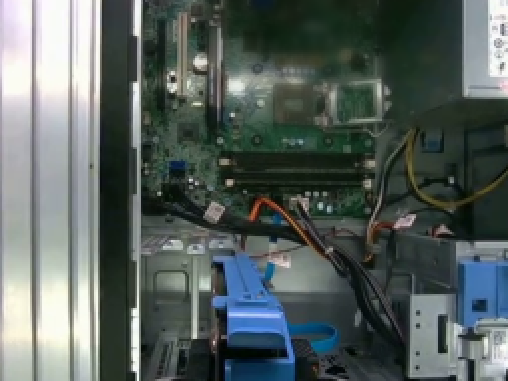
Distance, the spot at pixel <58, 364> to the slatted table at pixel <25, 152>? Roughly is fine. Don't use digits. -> Twenty-three centimetres
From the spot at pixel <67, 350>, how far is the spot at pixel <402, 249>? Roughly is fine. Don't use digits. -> Thirty-six centimetres
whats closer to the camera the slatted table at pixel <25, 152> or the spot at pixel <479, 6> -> The spot at pixel <479, 6>
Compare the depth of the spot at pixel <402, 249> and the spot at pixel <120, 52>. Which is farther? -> The spot at pixel <402, 249>
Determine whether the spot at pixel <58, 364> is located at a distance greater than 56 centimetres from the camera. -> No
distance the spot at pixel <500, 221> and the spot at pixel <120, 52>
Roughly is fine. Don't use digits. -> Thirty-seven centimetres
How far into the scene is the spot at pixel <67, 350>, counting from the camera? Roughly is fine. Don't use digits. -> Forty-three centimetres
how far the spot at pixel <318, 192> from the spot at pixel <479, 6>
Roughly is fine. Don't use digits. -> Twenty-one centimetres
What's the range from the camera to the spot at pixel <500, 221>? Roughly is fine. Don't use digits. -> Forty-one centimetres
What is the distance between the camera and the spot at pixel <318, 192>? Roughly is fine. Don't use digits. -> Forty-four centimetres
